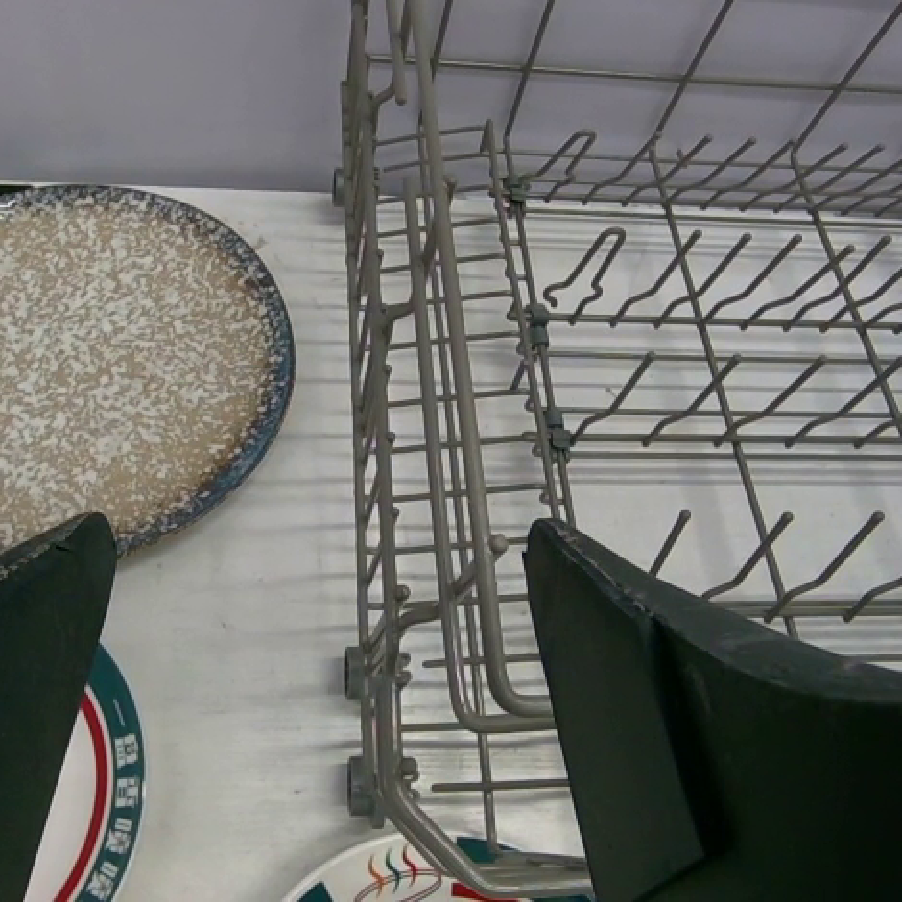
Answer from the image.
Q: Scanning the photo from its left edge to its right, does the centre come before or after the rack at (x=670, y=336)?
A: before
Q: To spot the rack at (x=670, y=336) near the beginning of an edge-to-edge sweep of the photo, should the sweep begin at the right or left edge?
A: right
